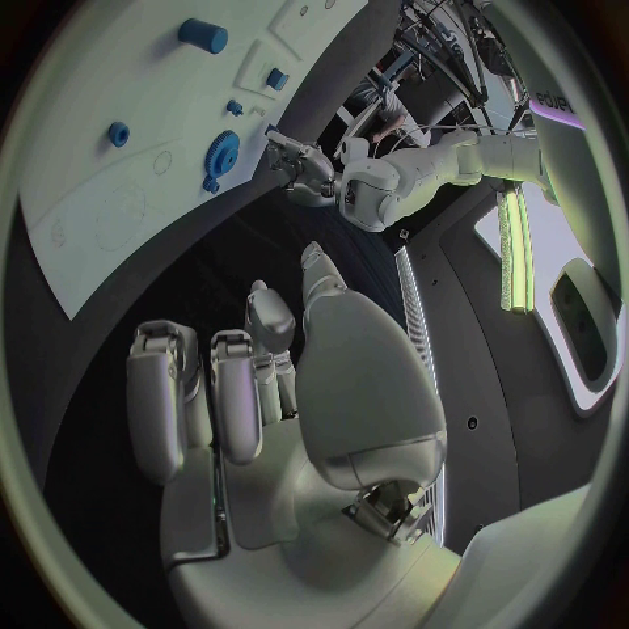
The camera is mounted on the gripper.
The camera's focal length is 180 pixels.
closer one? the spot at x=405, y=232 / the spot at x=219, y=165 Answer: spot at x=219, y=165
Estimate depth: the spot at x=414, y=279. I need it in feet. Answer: 7
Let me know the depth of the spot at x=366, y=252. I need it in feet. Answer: 6
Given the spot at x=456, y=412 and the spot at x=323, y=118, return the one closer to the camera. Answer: spot at x=323, y=118
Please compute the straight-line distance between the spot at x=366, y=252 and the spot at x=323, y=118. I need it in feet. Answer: 5
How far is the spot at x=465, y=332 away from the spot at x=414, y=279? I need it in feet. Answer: 3
